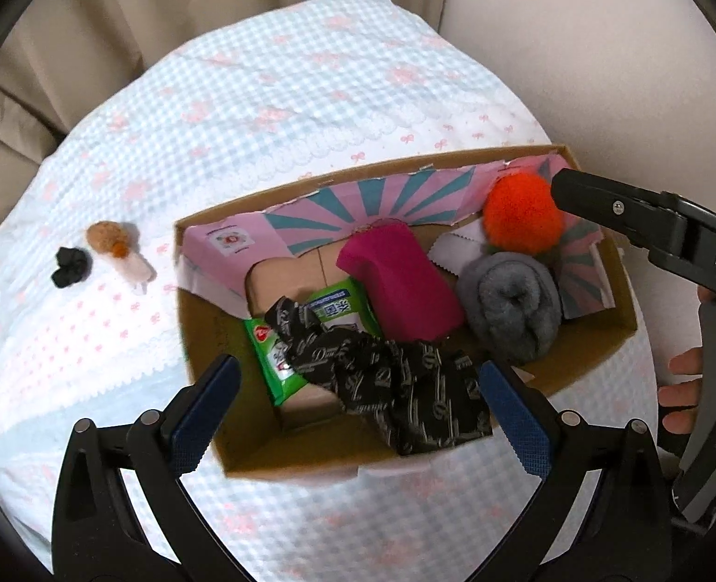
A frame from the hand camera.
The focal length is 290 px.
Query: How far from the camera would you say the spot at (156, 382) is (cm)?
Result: 25
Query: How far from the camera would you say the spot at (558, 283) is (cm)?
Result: 22
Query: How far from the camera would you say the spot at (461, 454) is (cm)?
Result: 22
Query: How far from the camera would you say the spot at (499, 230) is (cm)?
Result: 21
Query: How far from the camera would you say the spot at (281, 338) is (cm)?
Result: 20
